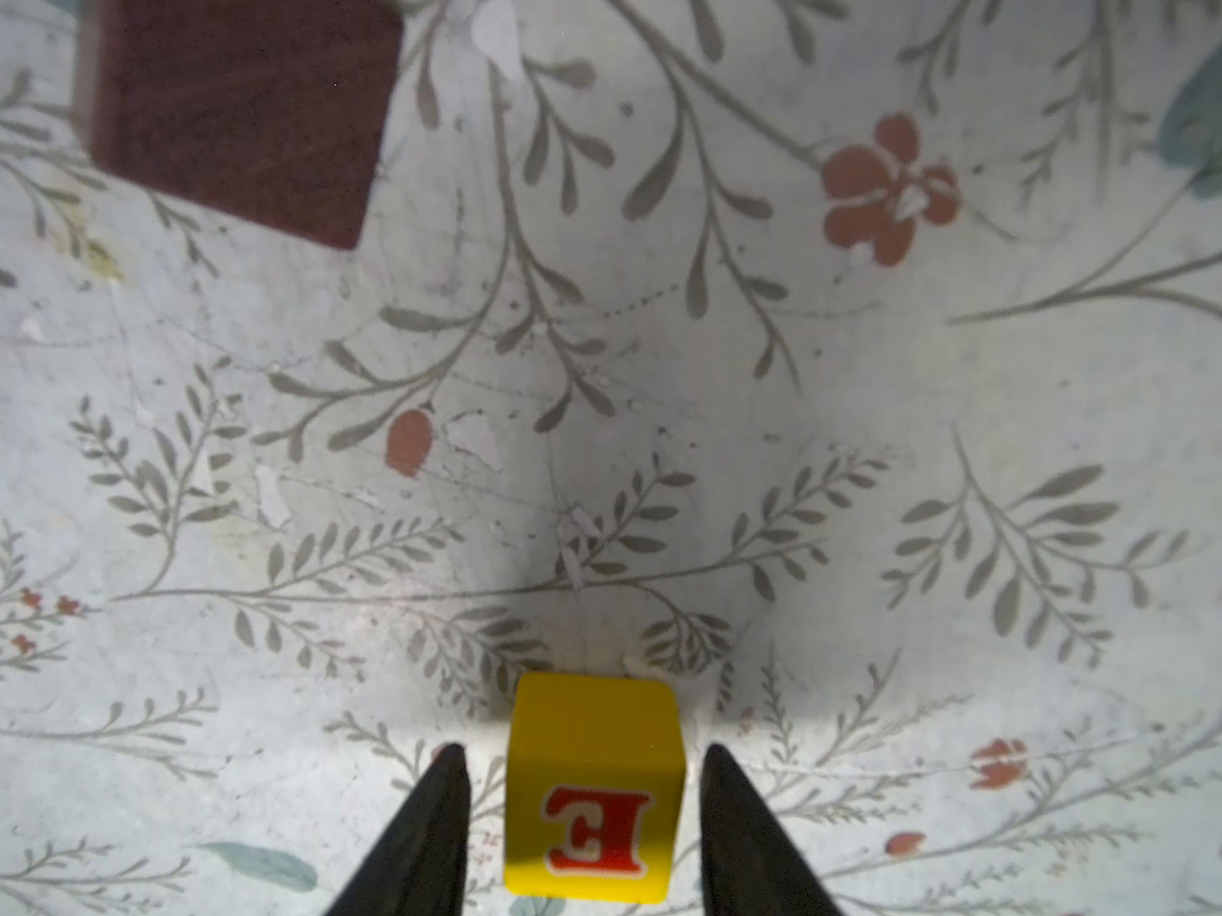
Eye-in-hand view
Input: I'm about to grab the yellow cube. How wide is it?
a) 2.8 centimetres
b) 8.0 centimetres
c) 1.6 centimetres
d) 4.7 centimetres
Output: a)
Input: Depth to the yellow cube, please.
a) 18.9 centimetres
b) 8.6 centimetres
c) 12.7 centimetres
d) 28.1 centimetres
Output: b)
